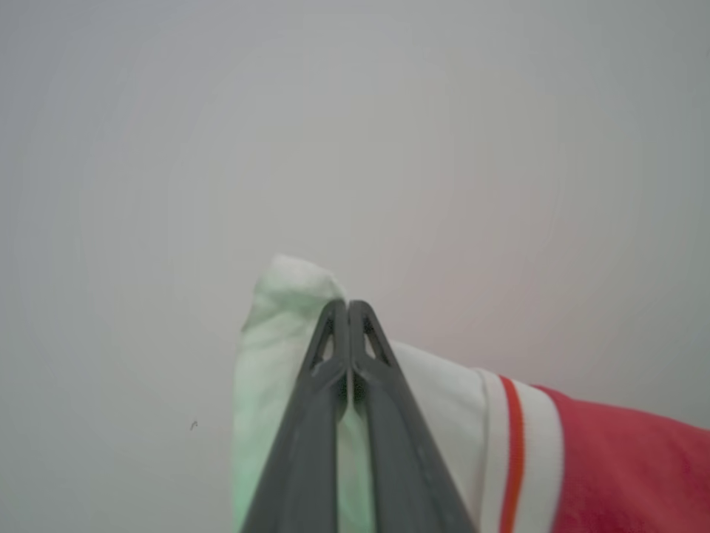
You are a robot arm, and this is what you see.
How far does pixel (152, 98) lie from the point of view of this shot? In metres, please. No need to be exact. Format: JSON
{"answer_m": 0.27}
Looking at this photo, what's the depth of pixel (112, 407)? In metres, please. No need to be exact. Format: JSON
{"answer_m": 0.28}
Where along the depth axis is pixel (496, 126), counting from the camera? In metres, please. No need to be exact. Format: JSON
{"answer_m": 0.28}
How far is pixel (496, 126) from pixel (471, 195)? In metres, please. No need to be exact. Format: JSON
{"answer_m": 0.06}
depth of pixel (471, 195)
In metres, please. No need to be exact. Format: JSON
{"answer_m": 0.29}
